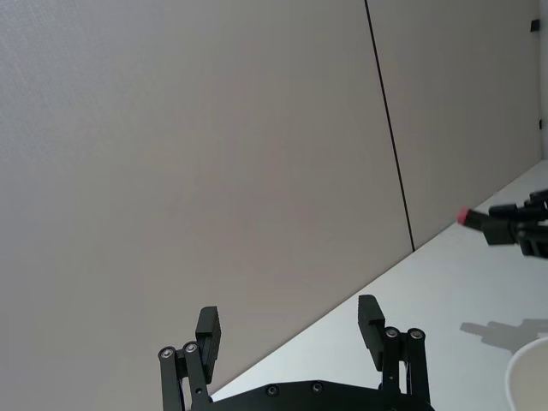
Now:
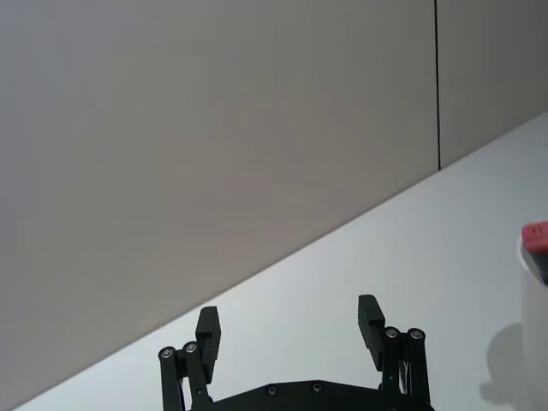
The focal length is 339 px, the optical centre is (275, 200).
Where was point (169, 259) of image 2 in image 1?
[127, 381]
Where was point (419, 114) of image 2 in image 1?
[386, 199]
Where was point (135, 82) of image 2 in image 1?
[87, 201]
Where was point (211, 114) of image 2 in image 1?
[168, 223]
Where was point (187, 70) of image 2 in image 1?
[142, 184]
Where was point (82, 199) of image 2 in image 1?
[25, 327]
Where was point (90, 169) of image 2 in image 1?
[35, 294]
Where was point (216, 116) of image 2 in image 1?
[173, 224]
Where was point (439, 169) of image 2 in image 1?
[413, 250]
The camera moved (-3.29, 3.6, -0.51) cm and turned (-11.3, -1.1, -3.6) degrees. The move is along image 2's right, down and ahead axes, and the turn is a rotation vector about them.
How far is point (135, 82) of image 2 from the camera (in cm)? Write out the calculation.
In image 1: (87, 201)
Lens distortion: small
Corrected for the turn = (87, 201) rotated by (11.3, 1.1, 3.6) degrees = (94, 122)
Disparity in x = 94 - 135 = -41 px
Pixels from centre = 94 - 275 = -181 px
Depth = (focal length · move right - pixels from centre · move ahead) / disparity = (339 · (-3.29) - (-181) · (-0.51)) / (-41) = (-1115.31 - 92.31) / (-41) = -1207.62 / (-41) = 29.5 cm
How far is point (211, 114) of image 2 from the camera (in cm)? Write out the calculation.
In image 1: (168, 223)
Lens distortion: small
Corrected for the turn = (168, 223) rotated by (11.3, 1.1, 3.6) degrees = (175, 149)
Disparity in x = 175 - 211 = -36 px
Pixels from centre = 175 - 275 = -100 px
Depth = (focal length · move right - pixels from centre · move ahead) / disparity = (339 · (-3.29) - (-100) · (-0.51)) / (-36) = (-1115.31 - 51) / (-36) = -1166.31 / (-36) = 32.4 cm
